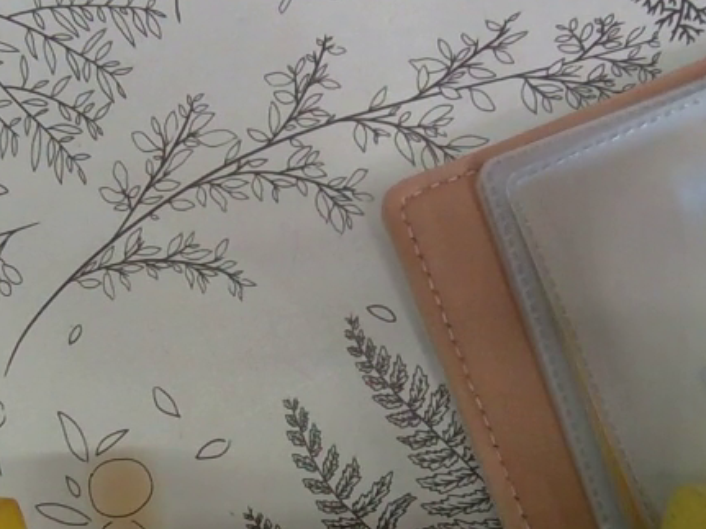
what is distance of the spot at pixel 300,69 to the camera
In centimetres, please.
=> 11.7 centimetres
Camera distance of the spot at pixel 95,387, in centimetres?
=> 11.7 centimetres
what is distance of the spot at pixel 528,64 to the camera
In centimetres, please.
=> 11.2 centimetres
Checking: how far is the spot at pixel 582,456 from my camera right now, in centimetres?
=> 10.2 centimetres
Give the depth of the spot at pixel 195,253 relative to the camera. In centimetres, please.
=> 11.7 centimetres
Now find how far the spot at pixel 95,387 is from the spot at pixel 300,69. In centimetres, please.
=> 7.0 centimetres
